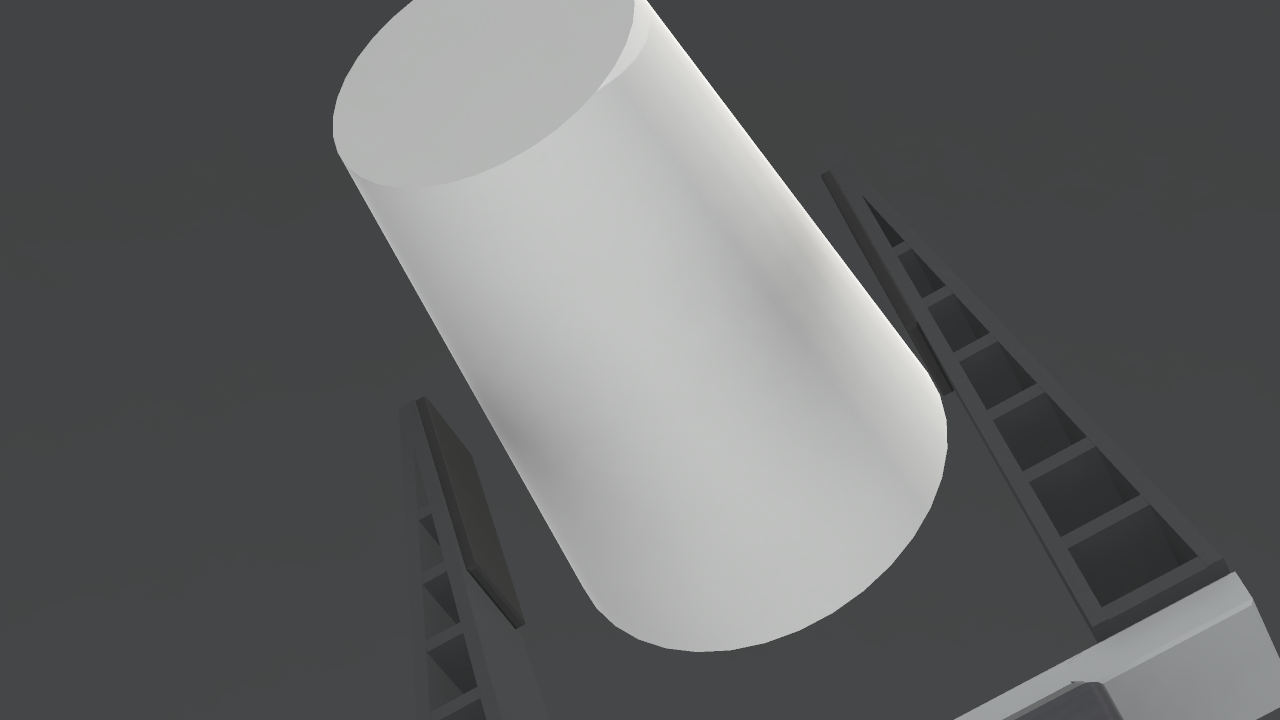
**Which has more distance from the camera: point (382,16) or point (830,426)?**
Point (382,16).

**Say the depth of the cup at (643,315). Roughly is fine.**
38 cm.

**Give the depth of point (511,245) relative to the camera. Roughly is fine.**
37 cm.

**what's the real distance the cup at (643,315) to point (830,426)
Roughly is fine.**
5 cm.

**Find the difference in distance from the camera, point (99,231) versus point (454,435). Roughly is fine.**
170 cm.

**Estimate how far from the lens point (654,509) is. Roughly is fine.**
41 cm.

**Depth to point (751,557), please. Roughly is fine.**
41 cm.

